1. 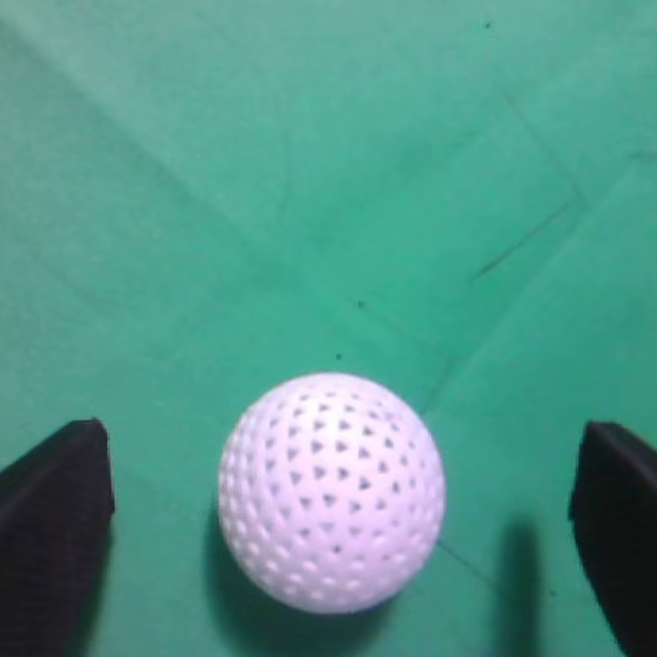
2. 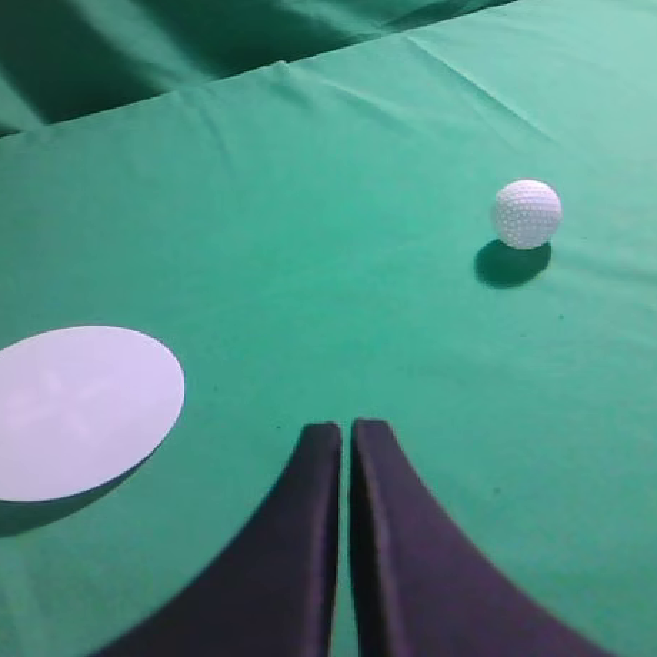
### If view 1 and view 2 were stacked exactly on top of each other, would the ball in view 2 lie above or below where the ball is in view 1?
above

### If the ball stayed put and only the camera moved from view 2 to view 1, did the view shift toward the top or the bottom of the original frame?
the top

